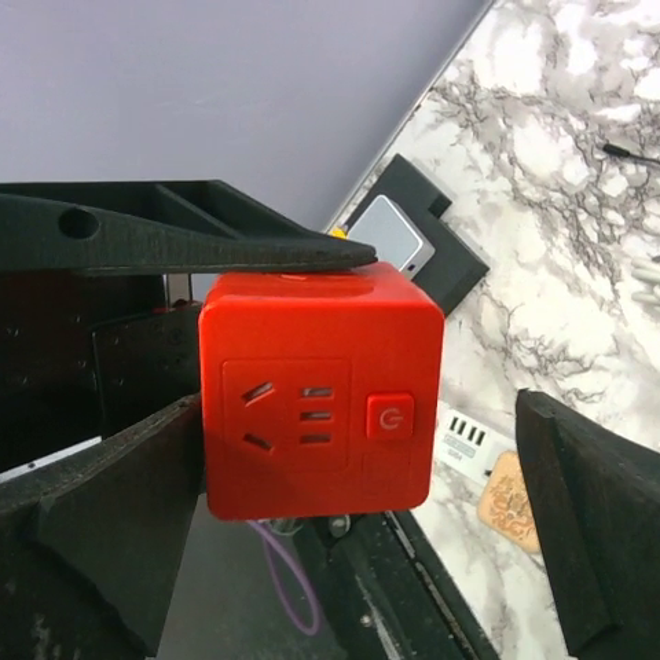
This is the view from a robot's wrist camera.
### Counting pixel columns from the left edge, does the white power strip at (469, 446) sit in a higher-numbered column than the plug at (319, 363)?
yes

### Which side of the white power strip is the midpoint between the plug and the white power strip, right or left?
left

### If a sensor reports each object's distance from the lens in meters, which reading would be higher, the white power strip or the plug?
the white power strip

